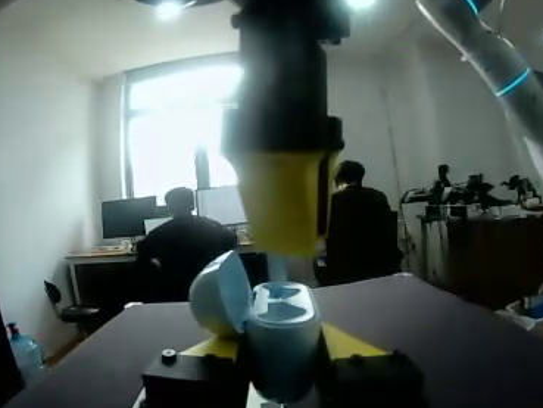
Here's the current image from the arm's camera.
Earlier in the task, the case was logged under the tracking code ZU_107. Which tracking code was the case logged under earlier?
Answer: ZU_107
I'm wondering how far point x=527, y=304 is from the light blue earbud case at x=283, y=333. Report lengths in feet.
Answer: about 5.3 feet
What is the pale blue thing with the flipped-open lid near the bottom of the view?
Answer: It looks like an open case for wireless earbuds.
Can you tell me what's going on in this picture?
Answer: A robot gripper holds an open light blue case above a dark table in an office where two people sit with their backs to the camera.
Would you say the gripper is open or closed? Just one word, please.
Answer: Closed
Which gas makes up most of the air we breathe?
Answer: Nitrogen
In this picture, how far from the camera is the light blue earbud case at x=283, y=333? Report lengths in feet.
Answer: about 0.3 feet
